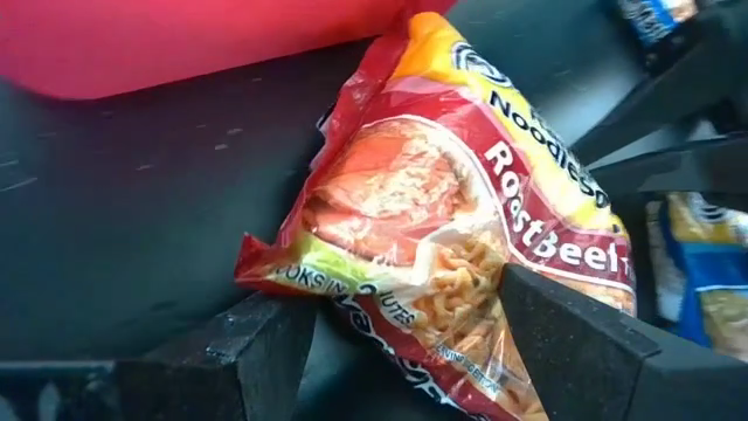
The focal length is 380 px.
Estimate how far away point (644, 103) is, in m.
0.141
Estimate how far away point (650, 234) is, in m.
0.193
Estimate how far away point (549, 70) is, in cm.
21.2
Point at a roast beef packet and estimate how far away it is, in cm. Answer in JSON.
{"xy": [468, 257], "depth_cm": 9.9}
